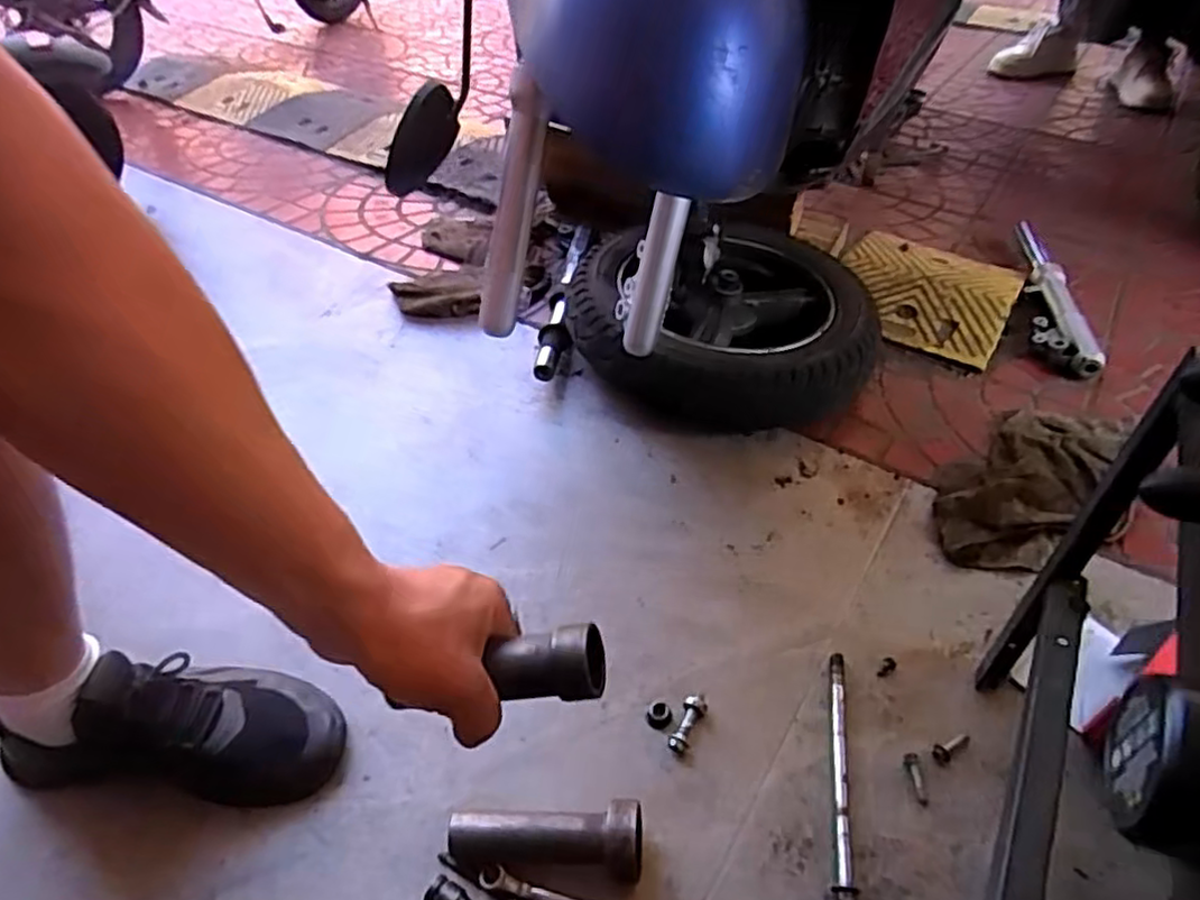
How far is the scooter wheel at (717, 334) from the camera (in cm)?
94.4
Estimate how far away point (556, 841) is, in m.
0.536
